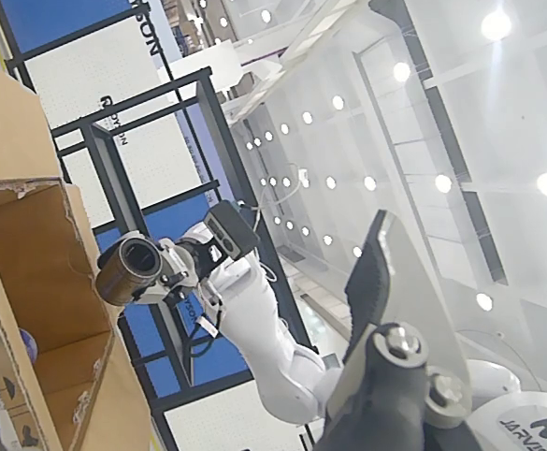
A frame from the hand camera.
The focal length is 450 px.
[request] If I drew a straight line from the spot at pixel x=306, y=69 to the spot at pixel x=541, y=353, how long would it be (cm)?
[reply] 434.1
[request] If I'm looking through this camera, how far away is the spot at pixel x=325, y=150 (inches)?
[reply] 266.7
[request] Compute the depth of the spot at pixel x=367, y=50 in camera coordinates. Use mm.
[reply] 5668
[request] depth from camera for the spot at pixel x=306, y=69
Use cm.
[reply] 644.6
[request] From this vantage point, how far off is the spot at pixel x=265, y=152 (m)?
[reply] 6.677
